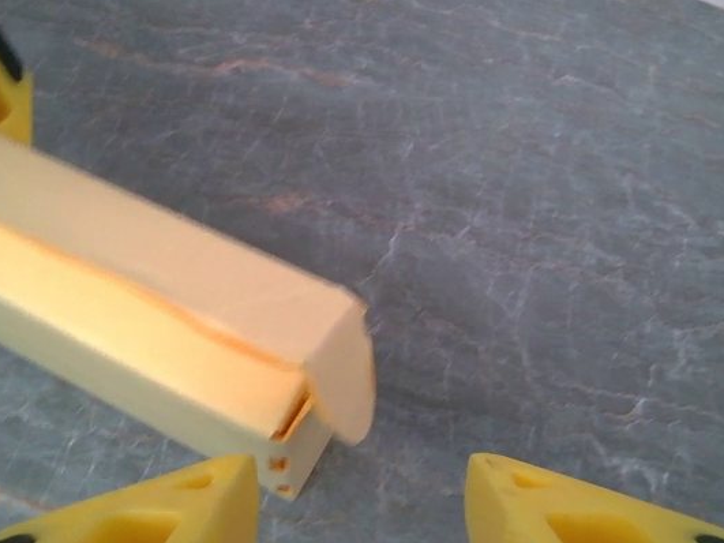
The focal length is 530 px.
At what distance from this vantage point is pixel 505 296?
262 mm

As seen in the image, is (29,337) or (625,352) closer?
(29,337)

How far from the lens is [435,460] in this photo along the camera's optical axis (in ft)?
0.721

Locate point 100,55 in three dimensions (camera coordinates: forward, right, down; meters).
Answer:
(0.331, -0.163, -0.135)

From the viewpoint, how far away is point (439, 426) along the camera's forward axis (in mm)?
227

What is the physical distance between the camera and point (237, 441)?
14.2cm

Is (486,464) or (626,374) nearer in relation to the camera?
(486,464)

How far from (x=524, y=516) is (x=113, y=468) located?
0.191 metres

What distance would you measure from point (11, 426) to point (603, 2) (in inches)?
17.96

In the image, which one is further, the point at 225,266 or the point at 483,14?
the point at 483,14

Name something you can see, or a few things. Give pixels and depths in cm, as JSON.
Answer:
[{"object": "mid grey tabletop", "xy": [574, 201], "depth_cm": 29.6}, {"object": "paper box", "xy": [124, 310], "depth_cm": 12.9}]

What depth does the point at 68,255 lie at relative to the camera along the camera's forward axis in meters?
0.133

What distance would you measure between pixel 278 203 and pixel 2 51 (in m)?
0.141

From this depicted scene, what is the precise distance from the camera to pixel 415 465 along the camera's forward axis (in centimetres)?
21.8

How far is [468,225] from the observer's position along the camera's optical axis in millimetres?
282

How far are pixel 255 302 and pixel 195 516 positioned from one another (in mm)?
61

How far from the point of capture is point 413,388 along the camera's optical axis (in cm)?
23.5

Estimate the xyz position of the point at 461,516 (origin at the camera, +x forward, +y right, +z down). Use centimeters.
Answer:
(20.9, 3.9, 9.7)
